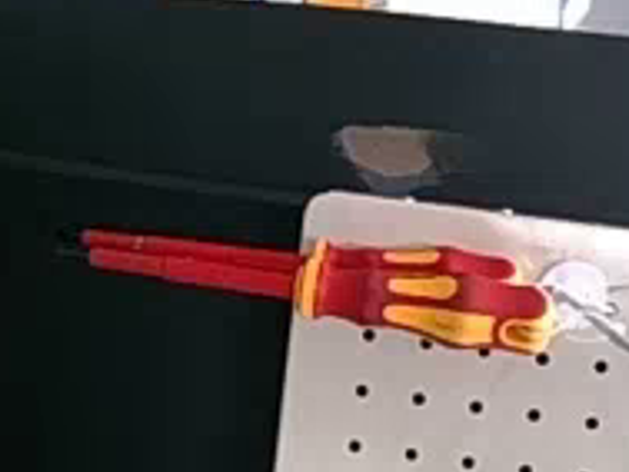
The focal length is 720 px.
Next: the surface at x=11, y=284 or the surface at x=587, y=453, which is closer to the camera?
The surface at x=587, y=453.

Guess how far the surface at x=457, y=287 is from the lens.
27.1 cm.

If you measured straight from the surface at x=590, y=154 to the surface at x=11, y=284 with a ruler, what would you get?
34.6 cm.

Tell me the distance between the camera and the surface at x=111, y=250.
29.9 cm.

